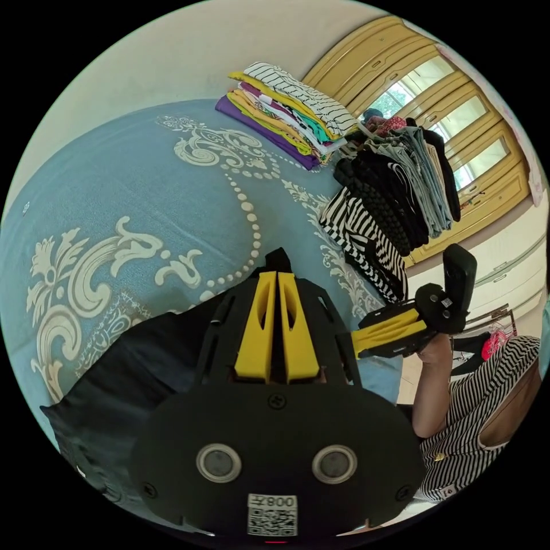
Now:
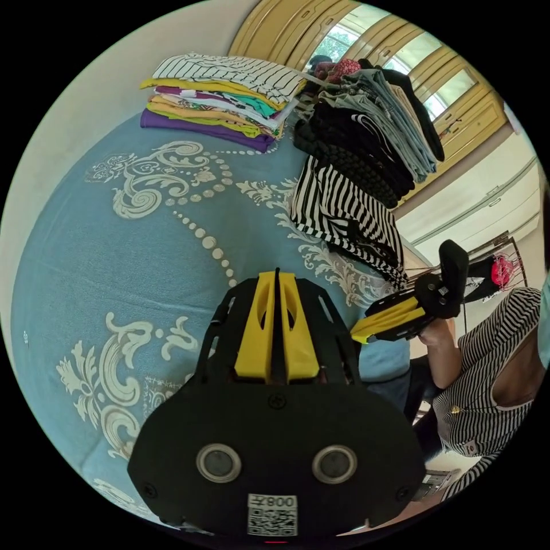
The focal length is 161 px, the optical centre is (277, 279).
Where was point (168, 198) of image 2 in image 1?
[224, 163]
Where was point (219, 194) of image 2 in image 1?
[266, 180]
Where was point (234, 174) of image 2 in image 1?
[282, 173]
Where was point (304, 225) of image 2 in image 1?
[330, 228]
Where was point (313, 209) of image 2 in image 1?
[340, 222]
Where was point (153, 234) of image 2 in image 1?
[201, 180]
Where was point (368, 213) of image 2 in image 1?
[383, 249]
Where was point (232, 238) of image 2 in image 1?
[267, 213]
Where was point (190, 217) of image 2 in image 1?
[237, 183]
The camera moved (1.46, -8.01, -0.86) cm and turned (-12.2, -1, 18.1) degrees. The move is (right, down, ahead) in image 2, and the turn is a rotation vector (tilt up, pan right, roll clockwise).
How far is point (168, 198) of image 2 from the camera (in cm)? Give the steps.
Same point in image 1: (224, 163)
Lens distortion: too large to triangulate
Depth: about 19.5 cm
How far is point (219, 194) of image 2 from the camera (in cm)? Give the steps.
Same point in image 1: (266, 180)
Lens distortion: too large to triangulate
Depth: about 23.0 cm
